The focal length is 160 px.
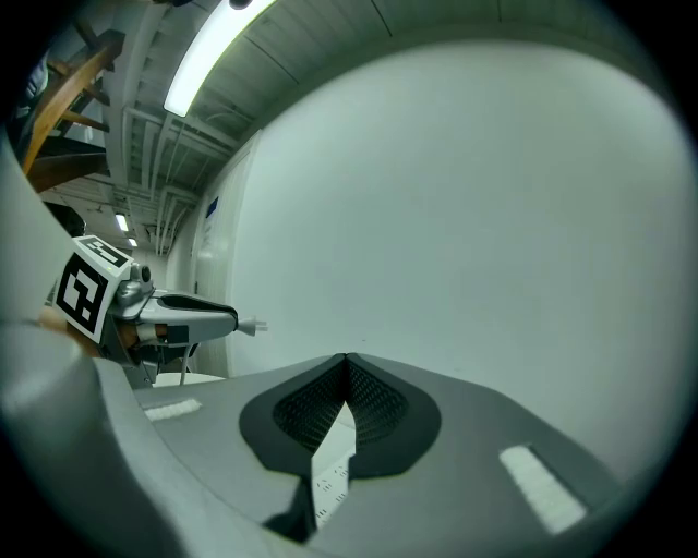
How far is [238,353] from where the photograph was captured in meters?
0.632

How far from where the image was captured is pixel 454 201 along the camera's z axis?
270 mm

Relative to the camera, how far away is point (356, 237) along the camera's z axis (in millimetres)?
368

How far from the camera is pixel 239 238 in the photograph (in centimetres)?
68.7

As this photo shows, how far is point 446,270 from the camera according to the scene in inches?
10.74

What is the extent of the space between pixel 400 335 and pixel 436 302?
9.3 centimetres

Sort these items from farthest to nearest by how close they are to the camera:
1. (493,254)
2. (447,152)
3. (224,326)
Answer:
(447,152)
(493,254)
(224,326)

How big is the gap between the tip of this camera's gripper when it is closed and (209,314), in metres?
0.144

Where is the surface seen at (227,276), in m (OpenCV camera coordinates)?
(-0.621, -0.007, 0.731)

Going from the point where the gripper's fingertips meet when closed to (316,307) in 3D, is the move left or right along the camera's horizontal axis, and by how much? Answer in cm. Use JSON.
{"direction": "left", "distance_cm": 7.4}

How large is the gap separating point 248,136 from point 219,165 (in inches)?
25.04

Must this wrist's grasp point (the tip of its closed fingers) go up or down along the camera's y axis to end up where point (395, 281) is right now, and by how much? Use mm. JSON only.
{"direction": "up", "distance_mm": 45}

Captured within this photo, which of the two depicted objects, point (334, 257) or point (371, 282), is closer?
point (371, 282)

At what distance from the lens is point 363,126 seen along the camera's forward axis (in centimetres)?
38.6

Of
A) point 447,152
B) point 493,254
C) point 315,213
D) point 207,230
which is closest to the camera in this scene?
point 493,254

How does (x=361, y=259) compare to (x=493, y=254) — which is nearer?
(x=493, y=254)

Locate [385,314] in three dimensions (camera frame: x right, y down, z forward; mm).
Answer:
(74, 74, 321)

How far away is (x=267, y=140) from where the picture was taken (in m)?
0.692

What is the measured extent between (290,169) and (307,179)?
5.21 inches

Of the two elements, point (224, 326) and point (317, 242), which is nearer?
point (224, 326)

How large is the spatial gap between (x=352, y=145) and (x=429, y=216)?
1.035ft

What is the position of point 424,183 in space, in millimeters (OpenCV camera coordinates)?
(159, -197, 299)

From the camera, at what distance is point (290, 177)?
521mm

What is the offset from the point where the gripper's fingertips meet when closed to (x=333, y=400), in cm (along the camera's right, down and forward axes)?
(-0.3, 2.5, -1.7)

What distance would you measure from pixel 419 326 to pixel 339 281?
0.197m

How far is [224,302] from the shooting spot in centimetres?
75.5

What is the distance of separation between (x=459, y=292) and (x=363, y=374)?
25.7 centimetres
